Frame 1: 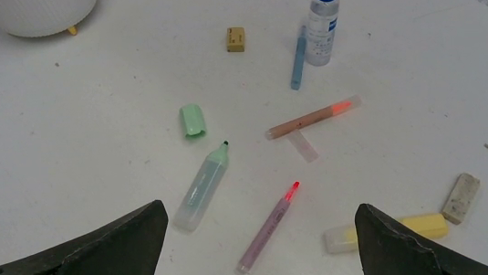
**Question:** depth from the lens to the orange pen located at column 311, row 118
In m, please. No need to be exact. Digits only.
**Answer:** 0.40

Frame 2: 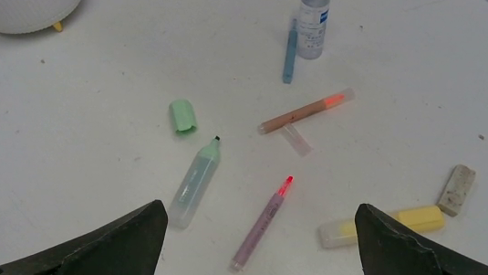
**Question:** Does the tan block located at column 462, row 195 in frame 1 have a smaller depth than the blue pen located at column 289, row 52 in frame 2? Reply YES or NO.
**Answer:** YES

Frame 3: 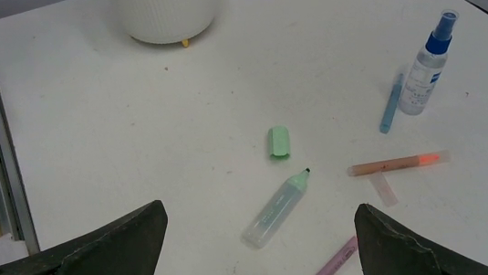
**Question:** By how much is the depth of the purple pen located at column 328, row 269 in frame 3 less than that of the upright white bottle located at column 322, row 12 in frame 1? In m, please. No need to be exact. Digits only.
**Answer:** 0.05

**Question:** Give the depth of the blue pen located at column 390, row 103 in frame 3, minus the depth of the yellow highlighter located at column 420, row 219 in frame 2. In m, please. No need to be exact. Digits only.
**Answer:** 0.12

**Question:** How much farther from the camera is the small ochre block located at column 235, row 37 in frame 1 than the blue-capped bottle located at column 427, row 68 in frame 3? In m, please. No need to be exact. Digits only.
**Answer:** 0.07

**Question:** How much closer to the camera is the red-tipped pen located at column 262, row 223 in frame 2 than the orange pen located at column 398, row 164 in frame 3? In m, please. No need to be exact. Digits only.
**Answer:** 0.06

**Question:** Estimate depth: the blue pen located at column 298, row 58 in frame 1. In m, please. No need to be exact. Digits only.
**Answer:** 0.45

